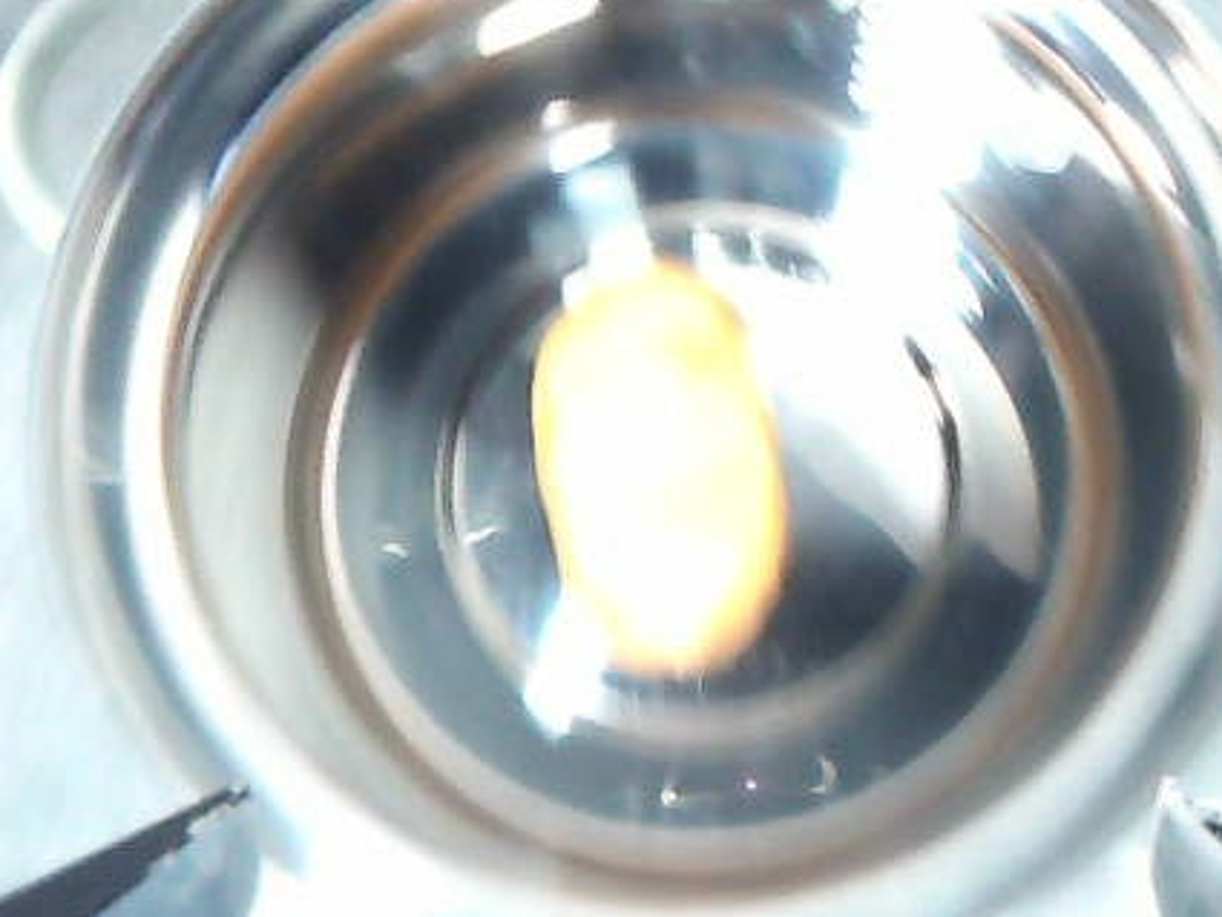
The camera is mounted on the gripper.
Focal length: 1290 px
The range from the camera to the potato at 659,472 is 0.259 m.
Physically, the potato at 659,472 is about 0.086 m in length.
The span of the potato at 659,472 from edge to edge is 0.051 m.
